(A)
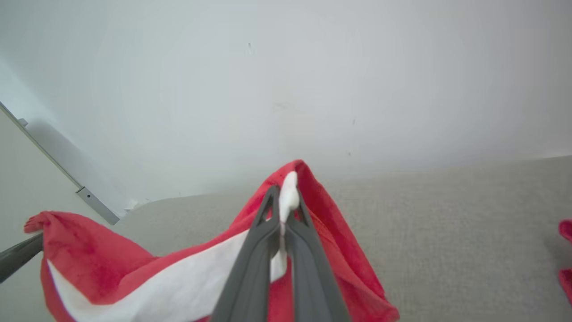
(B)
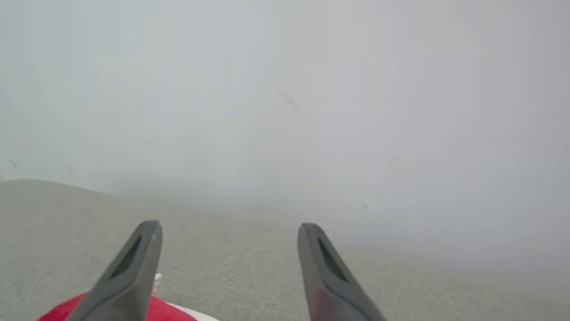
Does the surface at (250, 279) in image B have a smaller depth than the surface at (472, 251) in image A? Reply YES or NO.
NO
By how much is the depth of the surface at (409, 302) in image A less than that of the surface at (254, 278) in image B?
137 mm
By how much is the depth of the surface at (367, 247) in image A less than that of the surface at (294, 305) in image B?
56 mm
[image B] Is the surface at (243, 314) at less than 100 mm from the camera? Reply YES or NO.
NO
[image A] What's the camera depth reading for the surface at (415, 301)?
Approximately 187 mm
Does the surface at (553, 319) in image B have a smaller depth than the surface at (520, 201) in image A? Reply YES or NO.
NO
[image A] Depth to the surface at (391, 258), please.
Approximately 223 mm
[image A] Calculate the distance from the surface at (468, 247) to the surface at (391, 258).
Approximately 72 mm
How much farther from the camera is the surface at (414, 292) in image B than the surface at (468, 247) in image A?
112 mm
